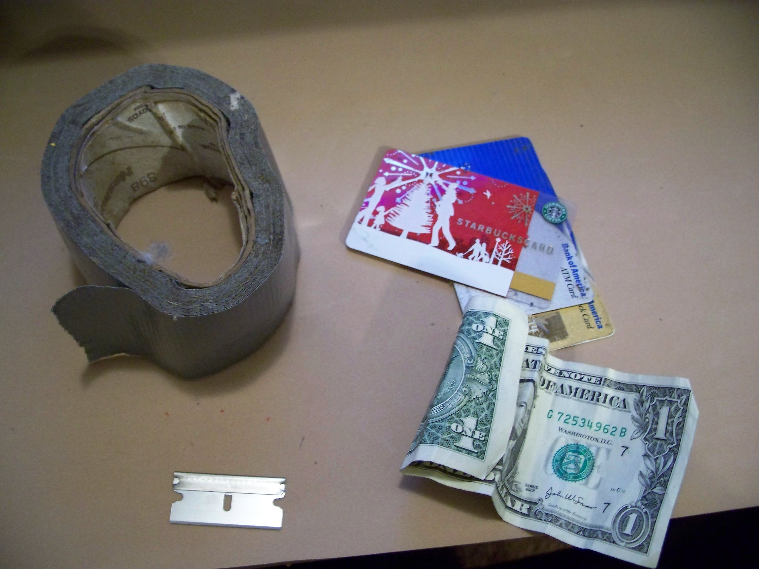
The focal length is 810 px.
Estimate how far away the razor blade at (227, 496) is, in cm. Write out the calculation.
Opposite edges: (171, 504), (282, 510)
Physical size ~ 3.9 cm
Size in the image = sqrt((282 - 171)**2 + (510 - 504)**2) = 111 px
Depth = focal length * physical size / size in the image = 810 * 3.9 / 111 = 28.5 cm
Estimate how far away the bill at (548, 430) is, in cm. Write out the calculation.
Opposite edges: (436, 387), (680, 486)
Physical size ~ 9.3 cm
Size in the image = sqrt((680 - 436)**2 + (486 - 387)**2) = 263 px
Depth = focal length * physical size / size in the image = 810 * 9.3 / 263 = 28.6 cm
